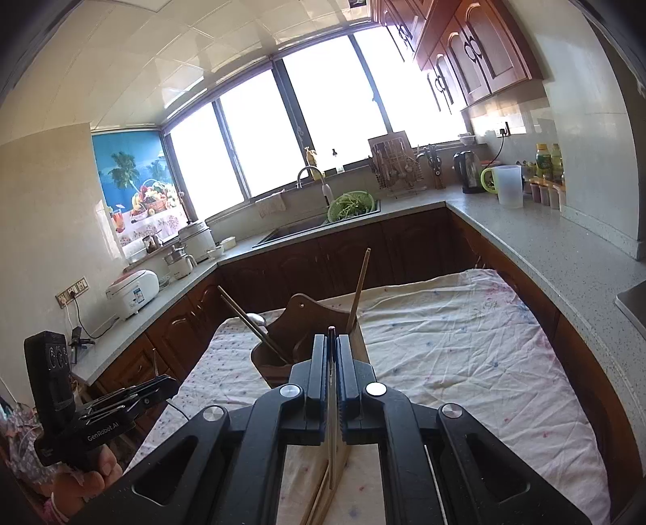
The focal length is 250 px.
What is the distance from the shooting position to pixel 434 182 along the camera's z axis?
1.42 meters

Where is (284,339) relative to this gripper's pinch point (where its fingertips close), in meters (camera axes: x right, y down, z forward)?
(-0.067, 0.058, 0.238)

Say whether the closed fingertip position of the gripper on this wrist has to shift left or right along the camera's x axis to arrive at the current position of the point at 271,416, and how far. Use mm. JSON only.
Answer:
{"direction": "left", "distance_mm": 19}

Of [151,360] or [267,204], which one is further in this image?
[267,204]

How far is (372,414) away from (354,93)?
2.09 meters

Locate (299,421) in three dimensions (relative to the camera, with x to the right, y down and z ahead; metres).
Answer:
(-0.009, 0.046, 0.070)

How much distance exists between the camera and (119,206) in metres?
1.38

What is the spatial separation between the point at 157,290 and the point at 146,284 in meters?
0.10

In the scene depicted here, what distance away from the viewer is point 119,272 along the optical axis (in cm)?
126.4

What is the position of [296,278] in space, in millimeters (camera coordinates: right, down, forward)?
(-186, 8, 1467)

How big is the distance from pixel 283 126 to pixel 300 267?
49.35 inches

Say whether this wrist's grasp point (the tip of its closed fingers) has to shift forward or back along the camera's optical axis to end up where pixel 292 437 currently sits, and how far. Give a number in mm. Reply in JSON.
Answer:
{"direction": "back", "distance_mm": 62}

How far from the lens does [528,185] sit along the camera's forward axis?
2.456ft

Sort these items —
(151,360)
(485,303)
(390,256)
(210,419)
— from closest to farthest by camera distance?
(210,419) → (485,303) → (151,360) → (390,256)

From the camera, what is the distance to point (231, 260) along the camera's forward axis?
4.932 feet

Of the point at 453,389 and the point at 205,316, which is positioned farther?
the point at 205,316

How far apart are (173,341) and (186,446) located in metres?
1.31

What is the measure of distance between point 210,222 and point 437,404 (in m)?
2.26

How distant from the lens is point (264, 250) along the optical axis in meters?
1.42

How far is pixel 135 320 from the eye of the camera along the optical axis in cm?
100.3

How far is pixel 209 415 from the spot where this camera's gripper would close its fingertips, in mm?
77

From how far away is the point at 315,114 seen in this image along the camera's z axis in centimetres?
167.4

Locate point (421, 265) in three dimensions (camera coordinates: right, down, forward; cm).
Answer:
(50.5, -6.5, 128.1)

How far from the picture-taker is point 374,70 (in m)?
1.42

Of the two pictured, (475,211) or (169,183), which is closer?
(475,211)

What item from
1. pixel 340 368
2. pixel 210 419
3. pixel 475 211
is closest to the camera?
pixel 210 419

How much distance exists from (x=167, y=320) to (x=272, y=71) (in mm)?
2043
